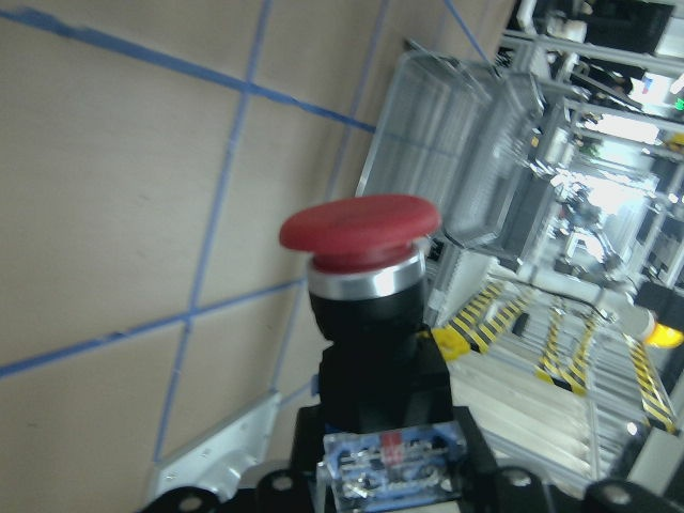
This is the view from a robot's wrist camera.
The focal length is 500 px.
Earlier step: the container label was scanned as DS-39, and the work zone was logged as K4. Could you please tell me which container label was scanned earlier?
DS-39
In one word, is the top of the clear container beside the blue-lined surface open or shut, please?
Open
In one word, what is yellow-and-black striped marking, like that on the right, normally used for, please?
Warning
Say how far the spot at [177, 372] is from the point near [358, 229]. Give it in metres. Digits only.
0.484
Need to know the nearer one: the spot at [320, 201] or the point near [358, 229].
point near [358, 229]
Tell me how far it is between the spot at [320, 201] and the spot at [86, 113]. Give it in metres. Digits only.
0.387
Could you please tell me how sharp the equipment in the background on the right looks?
Blurry and out of focus
